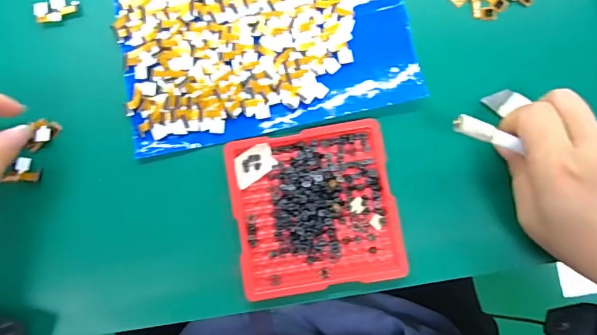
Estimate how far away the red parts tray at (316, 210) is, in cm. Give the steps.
Edge pixels: (237, 227), (396, 201)
True size: about 10.2 cm
Size in the image = sqrt((396 - 237)^2 + (227 - 201)^2) = 161 px
Focal length: about 420 px
Distance from the camera = focal length * true size / size in the image = 420 * 10.2 / 161 = 26.6 cm
